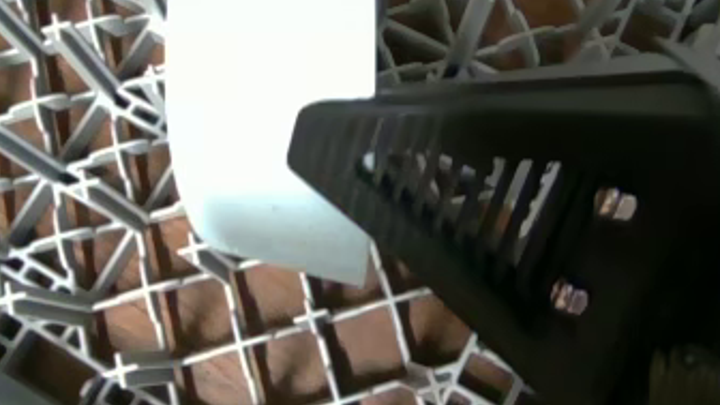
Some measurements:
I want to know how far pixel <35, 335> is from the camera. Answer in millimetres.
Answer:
342
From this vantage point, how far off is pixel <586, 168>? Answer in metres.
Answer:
0.118
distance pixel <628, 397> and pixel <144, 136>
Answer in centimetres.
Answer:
29.8
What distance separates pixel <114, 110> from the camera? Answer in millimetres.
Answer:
364
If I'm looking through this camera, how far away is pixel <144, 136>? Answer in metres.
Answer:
0.366
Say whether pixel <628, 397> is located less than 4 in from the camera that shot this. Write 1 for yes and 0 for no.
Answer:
0
